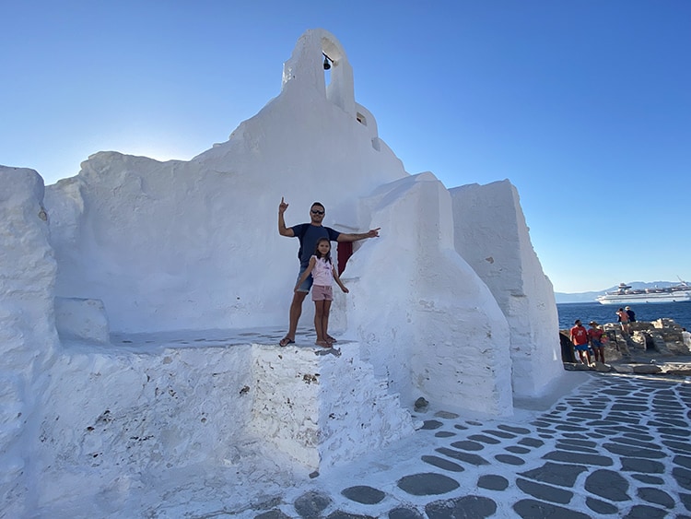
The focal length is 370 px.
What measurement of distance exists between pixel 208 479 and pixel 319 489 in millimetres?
978

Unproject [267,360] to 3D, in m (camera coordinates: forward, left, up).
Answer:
(3.71, 0.78, -1.01)

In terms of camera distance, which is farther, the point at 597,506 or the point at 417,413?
the point at 417,413

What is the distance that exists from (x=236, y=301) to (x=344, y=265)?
2388 mm

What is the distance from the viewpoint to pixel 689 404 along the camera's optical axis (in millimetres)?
6180

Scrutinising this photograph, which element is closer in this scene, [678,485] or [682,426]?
[678,485]

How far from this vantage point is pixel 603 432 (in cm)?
479

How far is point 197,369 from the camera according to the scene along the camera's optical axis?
3.45 m

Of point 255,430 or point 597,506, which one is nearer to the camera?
point 597,506

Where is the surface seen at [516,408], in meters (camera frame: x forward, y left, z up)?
(6.02, -2.77, -2.42)

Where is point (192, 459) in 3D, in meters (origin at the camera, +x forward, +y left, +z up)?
(3.36, 1.39, -1.81)

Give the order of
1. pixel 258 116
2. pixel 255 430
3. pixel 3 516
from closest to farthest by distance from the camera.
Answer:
pixel 3 516, pixel 255 430, pixel 258 116

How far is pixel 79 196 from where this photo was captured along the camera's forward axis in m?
4.36

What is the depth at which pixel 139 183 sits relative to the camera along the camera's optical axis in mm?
4773

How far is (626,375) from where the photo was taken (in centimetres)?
915

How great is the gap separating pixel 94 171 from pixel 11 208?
2.14 m

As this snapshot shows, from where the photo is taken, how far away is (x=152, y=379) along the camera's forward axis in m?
3.16

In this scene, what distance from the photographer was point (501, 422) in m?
5.13

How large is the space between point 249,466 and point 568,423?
176 inches

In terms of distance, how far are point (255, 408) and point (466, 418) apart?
303 cm

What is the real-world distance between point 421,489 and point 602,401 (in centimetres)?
523

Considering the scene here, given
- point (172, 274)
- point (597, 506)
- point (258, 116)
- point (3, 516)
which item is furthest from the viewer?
point (258, 116)

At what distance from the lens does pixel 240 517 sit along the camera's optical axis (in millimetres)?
2668
